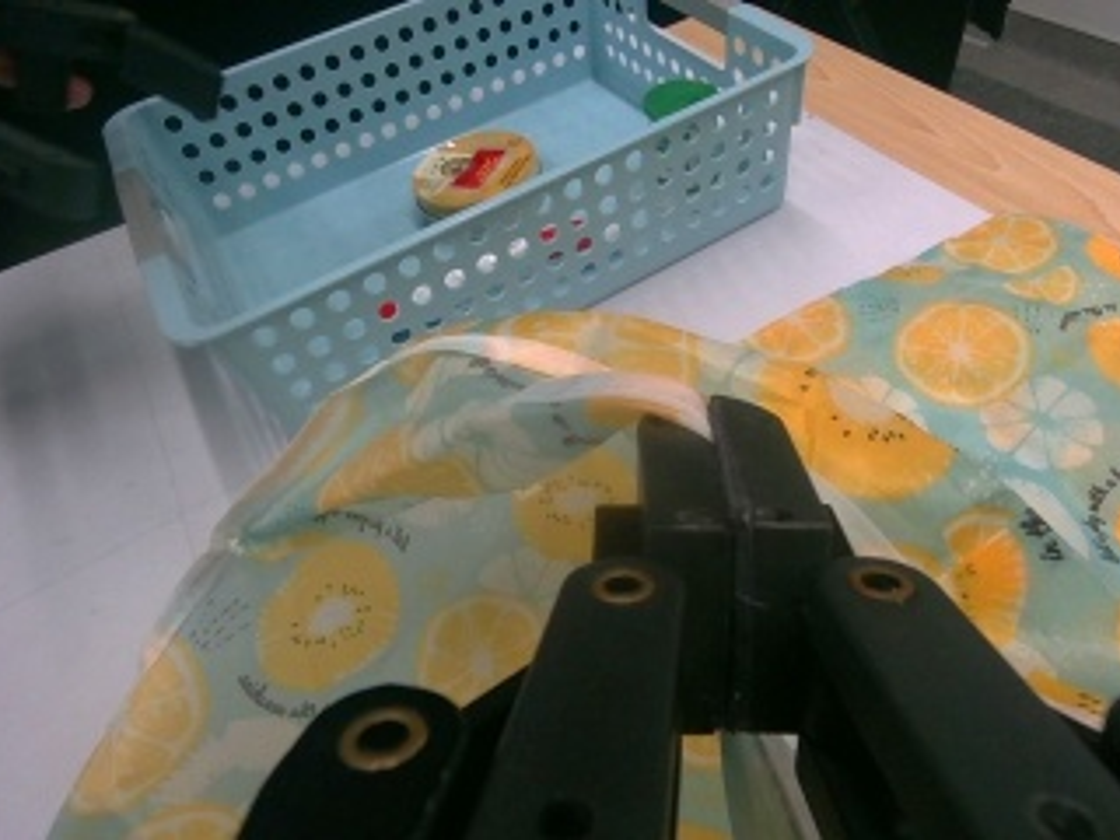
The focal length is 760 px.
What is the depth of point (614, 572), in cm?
7.4
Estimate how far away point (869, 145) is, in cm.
46.0
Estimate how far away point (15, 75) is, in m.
0.302
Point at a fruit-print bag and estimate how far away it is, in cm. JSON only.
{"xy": [1065, 446], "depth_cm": 28.2}
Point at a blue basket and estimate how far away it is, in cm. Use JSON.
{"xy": [306, 166], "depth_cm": 44.4}
